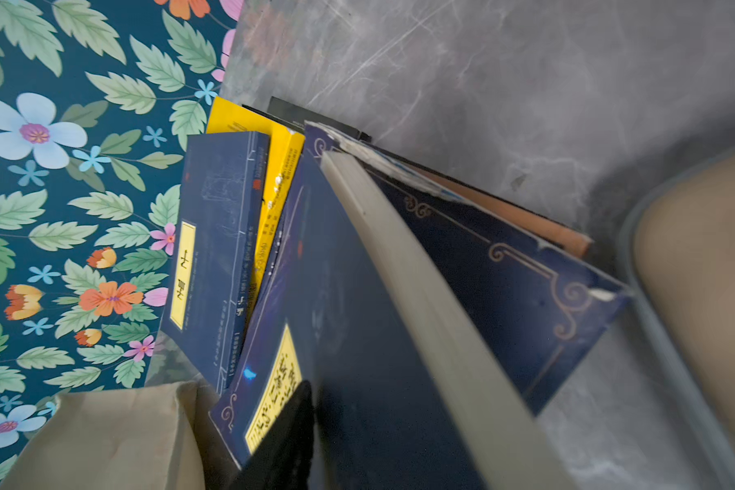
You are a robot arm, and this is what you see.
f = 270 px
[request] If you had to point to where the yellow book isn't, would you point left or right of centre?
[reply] right
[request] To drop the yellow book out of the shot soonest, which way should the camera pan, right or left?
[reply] right
